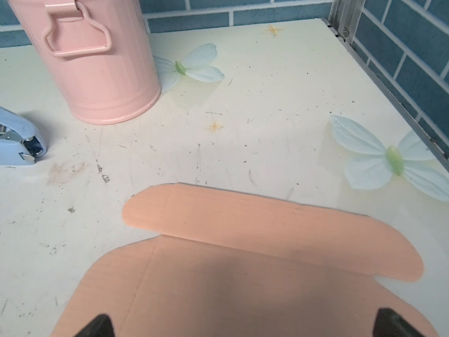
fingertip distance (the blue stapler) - 0.220 metres
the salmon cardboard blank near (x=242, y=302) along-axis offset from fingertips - 0.049 metres
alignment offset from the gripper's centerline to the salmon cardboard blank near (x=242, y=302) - right: 0.003 metres and down: 0.050 metres
